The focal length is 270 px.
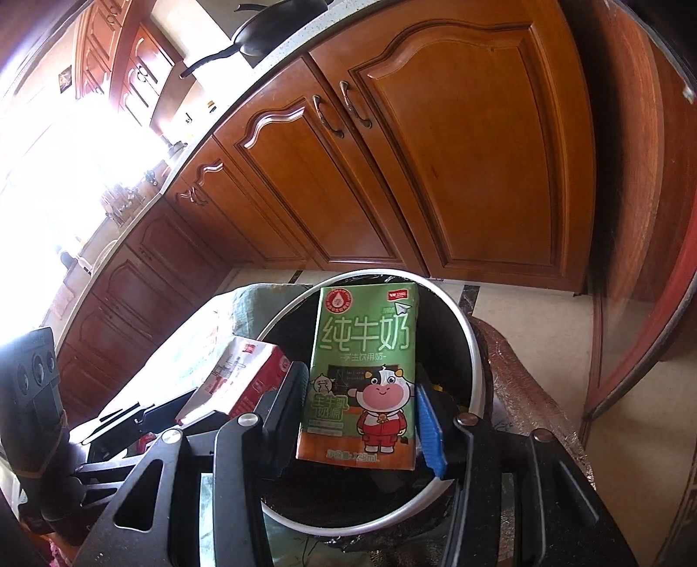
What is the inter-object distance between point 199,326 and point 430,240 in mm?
565

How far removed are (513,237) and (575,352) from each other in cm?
31.3

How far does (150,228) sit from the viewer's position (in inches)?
48.38

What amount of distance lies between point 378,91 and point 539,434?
1.732 ft

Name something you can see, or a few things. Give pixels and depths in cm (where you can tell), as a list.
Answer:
- trash bin [474, 349]: 12.9 cm
- black pan [270, 31]
- wooden cabinet doors [435, 152]: 44.9 cm
- green milk carton [361, 379]: 10.4 cm

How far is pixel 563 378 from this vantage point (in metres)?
0.446

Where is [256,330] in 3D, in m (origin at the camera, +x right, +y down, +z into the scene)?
(-0.119, 0.039, 0.313)

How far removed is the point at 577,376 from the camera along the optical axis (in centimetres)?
42.8

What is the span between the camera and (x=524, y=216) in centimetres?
45.8

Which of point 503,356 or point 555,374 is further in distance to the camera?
point 555,374

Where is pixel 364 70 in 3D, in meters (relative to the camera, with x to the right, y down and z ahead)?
(0.019, -0.407, 0.349)

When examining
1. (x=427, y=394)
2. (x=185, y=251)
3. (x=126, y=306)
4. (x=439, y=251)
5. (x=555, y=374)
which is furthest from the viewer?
(x=185, y=251)

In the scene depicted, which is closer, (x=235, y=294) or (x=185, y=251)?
(x=235, y=294)

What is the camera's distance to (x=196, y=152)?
2.481ft

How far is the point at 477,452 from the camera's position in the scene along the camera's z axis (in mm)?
61

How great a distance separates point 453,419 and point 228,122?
832 millimetres

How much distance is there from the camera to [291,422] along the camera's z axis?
85 mm

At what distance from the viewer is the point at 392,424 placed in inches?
3.71
